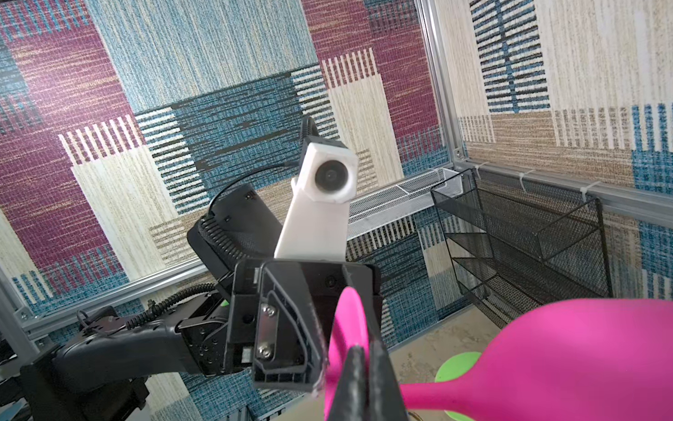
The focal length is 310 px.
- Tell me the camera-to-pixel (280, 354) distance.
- 7.4 inches
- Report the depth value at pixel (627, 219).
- 17.3 inches
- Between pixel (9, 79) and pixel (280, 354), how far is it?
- 29.5 inches
